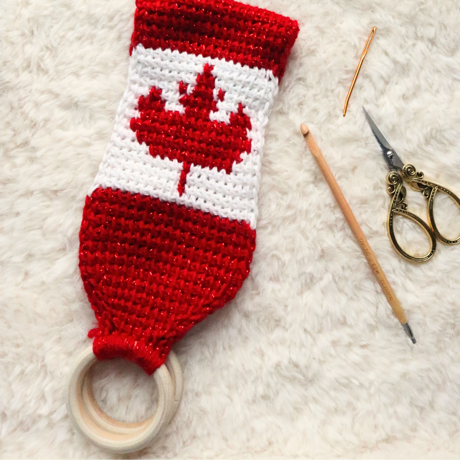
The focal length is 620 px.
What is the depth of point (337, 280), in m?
0.39
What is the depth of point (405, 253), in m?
0.39
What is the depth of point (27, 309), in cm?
39.0
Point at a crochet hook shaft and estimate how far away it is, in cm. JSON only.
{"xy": [357, 231], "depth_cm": 38.9}
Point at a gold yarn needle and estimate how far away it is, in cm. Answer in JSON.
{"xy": [359, 65], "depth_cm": 39.7}
